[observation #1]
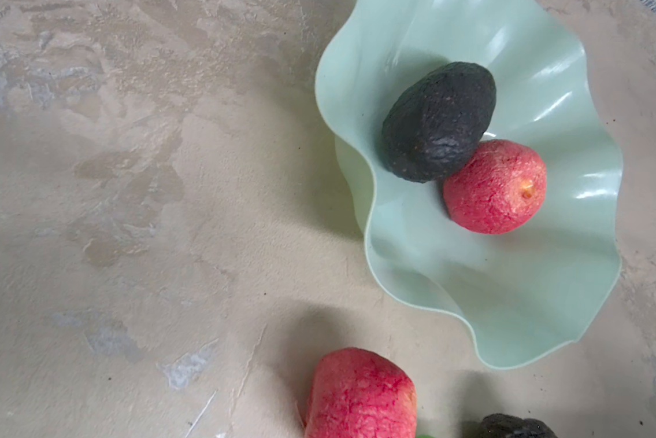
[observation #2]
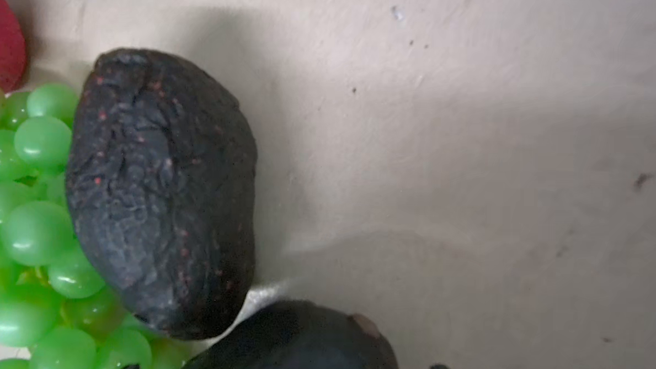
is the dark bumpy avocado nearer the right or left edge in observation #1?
Right
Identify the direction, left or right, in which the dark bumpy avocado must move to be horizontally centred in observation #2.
Right
